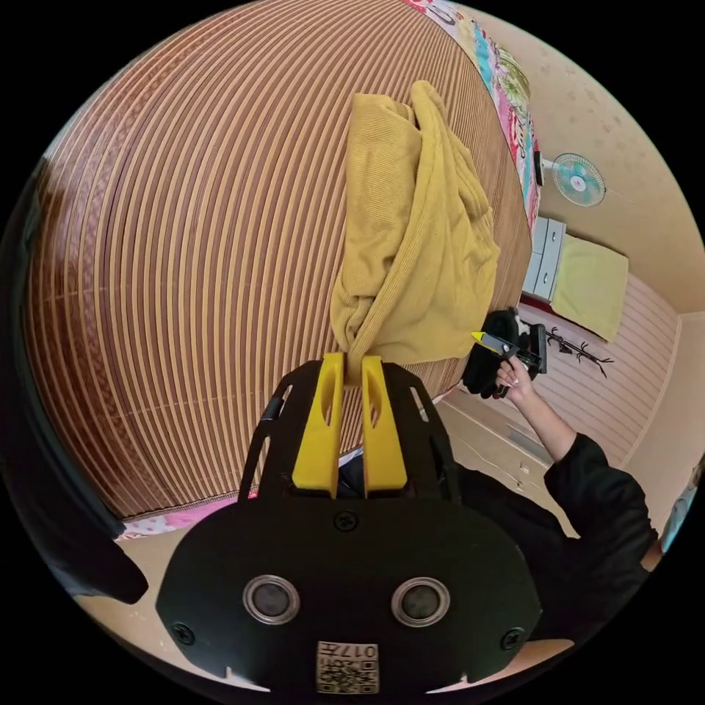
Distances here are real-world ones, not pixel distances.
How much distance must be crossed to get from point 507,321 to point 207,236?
0.765m

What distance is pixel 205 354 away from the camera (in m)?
0.126

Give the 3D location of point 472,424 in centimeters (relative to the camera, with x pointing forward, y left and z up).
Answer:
(188.9, -121.7, -66.7)

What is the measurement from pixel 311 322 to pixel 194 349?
0.098m

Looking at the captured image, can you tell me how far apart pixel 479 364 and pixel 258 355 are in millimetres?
748

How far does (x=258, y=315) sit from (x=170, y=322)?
6.4 centimetres

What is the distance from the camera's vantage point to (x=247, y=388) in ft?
0.529

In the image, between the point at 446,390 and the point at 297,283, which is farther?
the point at 446,390

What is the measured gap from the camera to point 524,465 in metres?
1.332

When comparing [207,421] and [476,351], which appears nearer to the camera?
[207,421]

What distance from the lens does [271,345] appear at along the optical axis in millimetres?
160

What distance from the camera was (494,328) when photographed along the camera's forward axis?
60.8 cm

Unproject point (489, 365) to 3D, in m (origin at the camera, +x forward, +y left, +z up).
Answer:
(0.656, -0.484, -0.020)

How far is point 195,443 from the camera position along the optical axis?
14.4cm

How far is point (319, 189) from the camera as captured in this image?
123 millimetres

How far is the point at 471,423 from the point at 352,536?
2.298 metres

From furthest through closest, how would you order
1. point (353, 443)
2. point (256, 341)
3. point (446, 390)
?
point (446, 390) > point (353, 443) > point (256, 341)

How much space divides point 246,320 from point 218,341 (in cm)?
2.6

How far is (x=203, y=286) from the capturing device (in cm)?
10.6

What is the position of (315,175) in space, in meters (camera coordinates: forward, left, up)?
(0.115, 0.030, 0.136)

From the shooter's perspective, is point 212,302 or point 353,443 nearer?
point 212,302

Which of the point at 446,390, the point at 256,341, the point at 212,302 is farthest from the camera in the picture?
the point at 446,390

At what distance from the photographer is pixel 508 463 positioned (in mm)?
1362
